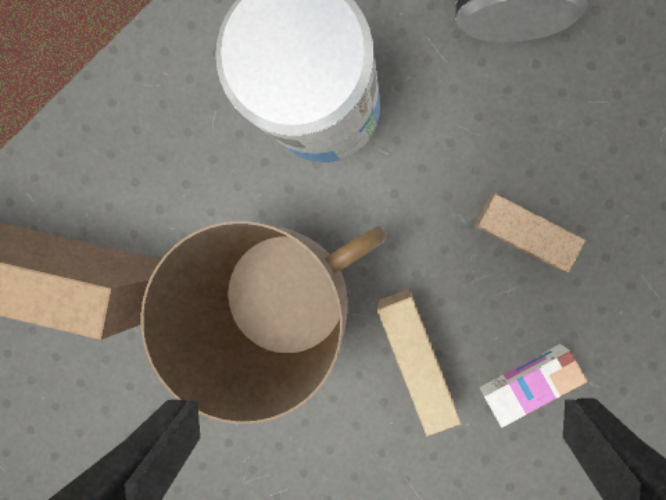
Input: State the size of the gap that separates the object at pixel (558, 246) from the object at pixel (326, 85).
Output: approximately 88 mm
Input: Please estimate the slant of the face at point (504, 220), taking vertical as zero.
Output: approximately 90°
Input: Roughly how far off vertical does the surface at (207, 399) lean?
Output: approximately 2°
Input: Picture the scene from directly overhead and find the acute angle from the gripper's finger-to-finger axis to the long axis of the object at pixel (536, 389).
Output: approximately 29°
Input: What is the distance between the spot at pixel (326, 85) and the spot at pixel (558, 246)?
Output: approximately 179 mm
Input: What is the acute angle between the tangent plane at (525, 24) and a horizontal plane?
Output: approximately 90°
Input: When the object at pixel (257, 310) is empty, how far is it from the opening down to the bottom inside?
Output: approximately 101 mm
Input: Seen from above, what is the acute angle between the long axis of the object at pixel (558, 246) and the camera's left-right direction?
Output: approximately 27°
